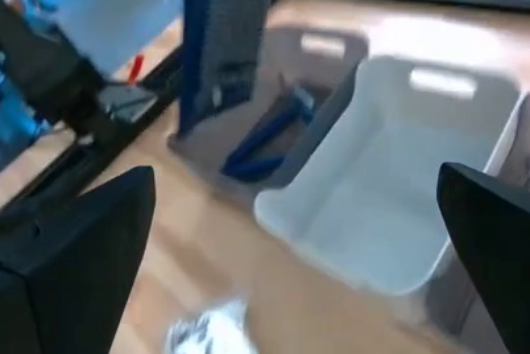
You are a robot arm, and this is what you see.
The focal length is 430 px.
Input: how much do we shift the wrist sideways to center the fingers on the white tray at (353, 214)
Options: 67 mm right | 67 mm left
Output: 67 mm right
Input: From the fingertips, how far forward (along the gripper axis) is the white tray at (353, 214)?
Options: 30 mm | 117 mm | 59 mm | 232 mm
Output: 232 mm
Input: From the camera's perspective on the wrist, up or down to point at the white tray at (353, 214)?
Options: down | up
Output: down
